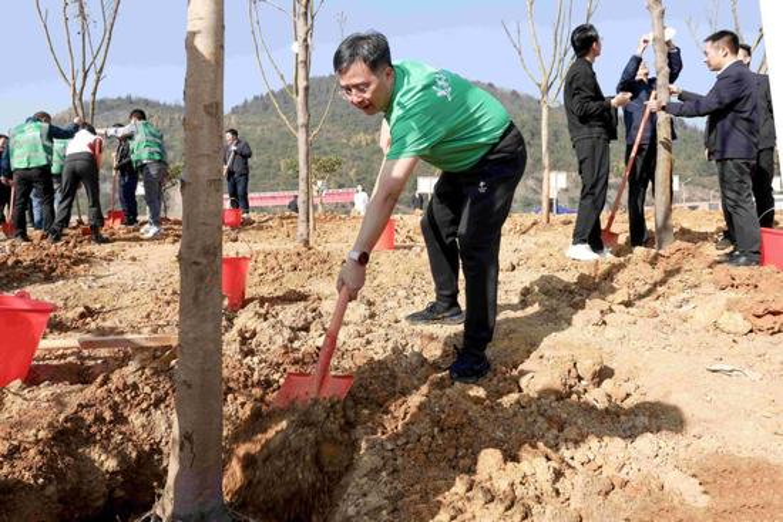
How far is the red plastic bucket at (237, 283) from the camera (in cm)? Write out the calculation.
Opposite edges: (235, 256), (235, 310)
Physical size ~ 31.9 cm
Apparent size = 310 - 256 = 54 px
Focal length ~ 680 px
Depth = focal length * physical size / apparent size = 680 * 31.9 / 54 = 401.7 cm
